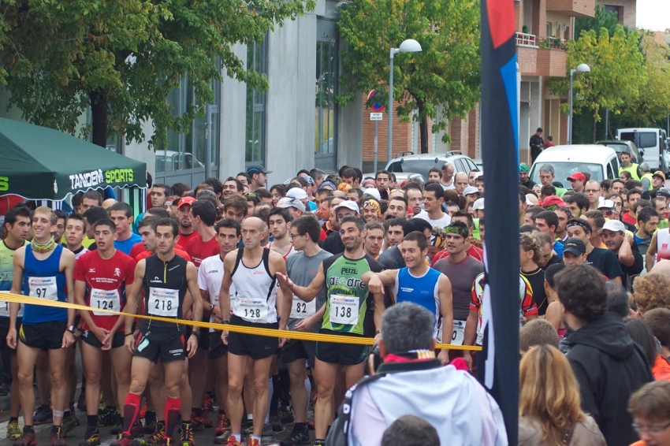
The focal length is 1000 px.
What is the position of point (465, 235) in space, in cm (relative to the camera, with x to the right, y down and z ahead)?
(107, 10, 818)

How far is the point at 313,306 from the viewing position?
28.6 feet

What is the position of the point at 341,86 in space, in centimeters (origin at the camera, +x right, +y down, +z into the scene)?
(23, -479, 3500)

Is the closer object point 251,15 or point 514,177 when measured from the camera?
point 514,177

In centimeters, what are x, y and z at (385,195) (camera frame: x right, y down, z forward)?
(83, -44, 1631)

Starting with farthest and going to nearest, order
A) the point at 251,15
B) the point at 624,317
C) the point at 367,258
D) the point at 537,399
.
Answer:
the point at 251,15 → the point at 367,258 → the point at 624,317 → the point at 537,399

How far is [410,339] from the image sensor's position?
12.6ft

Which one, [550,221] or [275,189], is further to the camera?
[275,189]

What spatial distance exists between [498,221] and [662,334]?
9.06ft

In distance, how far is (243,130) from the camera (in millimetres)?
28000

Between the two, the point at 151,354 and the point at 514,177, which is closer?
the point at 514,177

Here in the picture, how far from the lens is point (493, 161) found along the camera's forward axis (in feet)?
10.8

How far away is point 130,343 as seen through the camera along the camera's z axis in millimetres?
8375

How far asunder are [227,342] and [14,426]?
202 cm

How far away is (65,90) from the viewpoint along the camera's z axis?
15.2 m

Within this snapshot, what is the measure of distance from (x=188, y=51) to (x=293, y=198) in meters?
5.28

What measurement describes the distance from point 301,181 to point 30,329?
819cm

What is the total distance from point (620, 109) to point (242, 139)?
40622 millimetres

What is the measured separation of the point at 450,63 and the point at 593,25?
3301 centimetres

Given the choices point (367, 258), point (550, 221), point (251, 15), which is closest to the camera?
point (367, 258)

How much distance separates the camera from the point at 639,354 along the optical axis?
5.12 m

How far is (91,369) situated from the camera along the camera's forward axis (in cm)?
856

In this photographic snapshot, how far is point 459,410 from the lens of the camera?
3.76m
